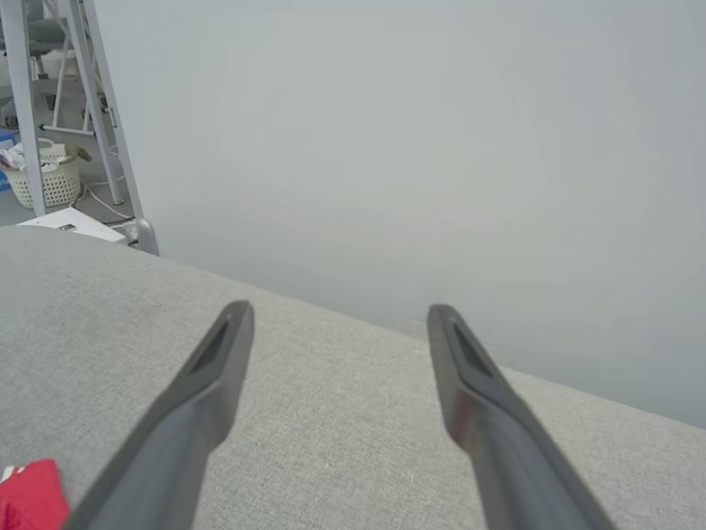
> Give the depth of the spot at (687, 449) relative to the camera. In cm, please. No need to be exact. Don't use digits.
thirty-four centimetres
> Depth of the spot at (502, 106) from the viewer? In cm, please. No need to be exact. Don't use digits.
forty-six centimetres
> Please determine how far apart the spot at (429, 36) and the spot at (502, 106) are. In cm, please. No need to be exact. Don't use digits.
ten centimetres
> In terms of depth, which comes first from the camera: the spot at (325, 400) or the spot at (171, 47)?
the spot at (325, 400)
